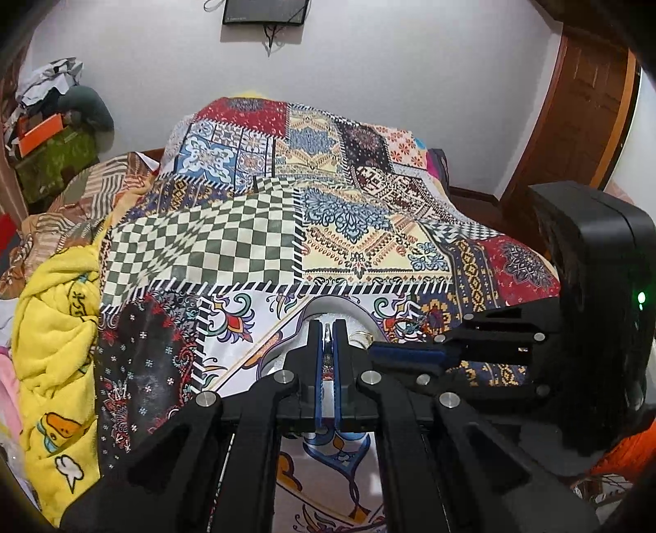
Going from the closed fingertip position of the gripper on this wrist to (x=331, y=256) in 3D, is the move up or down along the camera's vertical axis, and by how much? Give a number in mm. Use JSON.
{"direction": "up", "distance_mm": 43}

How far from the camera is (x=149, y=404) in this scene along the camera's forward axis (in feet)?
0.455

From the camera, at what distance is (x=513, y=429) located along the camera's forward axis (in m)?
0.063

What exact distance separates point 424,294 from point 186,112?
1479 millimetres

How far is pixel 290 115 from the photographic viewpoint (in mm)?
616

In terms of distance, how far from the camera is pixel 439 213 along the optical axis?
534mm

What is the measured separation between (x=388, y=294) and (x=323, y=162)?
1.380 ft

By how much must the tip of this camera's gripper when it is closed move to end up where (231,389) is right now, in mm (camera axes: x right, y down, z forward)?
(-71, 56, 27)

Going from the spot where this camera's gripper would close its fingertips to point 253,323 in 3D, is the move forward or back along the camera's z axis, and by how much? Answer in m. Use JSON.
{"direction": "forward", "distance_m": 0.067}

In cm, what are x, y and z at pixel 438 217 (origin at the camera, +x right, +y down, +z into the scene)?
(24.1, -10.3, 51.3)

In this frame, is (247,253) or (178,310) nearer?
(178,310)

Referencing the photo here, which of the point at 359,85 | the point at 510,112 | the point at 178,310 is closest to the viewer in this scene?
the point at 178,310

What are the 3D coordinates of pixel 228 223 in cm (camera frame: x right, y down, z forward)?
(-10.2, -4.1, 24.1)

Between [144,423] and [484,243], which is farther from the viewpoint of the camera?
[484,243]

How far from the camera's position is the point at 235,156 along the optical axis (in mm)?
488

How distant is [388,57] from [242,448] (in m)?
1.585

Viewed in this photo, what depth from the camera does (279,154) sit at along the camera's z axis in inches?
21.01

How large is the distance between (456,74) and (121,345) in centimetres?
187.8

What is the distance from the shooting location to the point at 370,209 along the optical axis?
1.040 feet

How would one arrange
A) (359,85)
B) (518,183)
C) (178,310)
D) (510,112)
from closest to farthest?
(178,310) < (359,85) < (510,112) < (518,183)

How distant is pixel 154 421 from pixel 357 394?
178 millimetres

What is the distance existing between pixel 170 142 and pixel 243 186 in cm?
24.4

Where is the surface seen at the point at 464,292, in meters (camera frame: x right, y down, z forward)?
(0.162, 0.034, 0.270)

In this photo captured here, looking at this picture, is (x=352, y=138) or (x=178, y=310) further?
(x=352, y=138)

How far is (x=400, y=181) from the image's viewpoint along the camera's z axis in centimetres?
61.1

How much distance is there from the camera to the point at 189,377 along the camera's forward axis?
15.7cm

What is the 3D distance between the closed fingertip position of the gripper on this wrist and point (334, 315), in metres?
0.071
